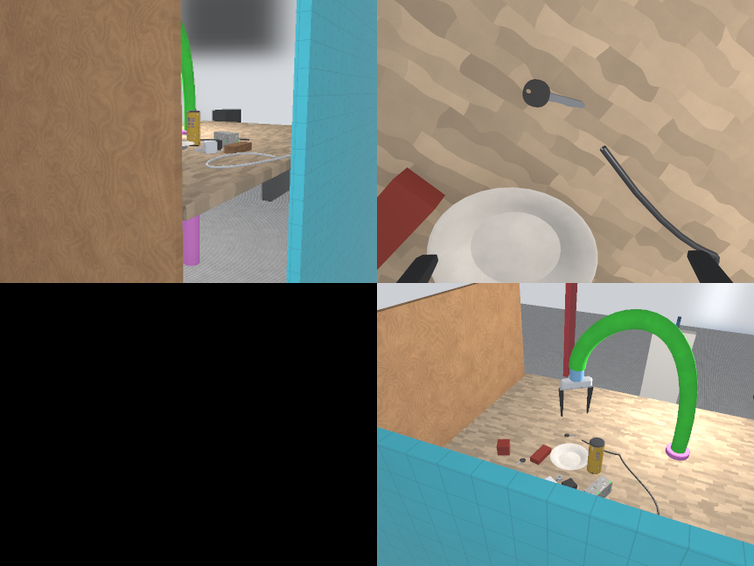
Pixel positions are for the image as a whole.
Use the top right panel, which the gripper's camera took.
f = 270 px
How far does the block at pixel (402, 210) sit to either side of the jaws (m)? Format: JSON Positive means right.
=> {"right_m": -0.127}
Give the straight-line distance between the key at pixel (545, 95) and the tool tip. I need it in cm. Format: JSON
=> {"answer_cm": 13.3}
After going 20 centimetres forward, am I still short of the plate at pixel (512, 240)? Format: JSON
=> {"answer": false}
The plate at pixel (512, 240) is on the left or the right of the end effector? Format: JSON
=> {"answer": "left"}
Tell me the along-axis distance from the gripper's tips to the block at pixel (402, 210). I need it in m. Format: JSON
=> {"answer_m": 0.104}
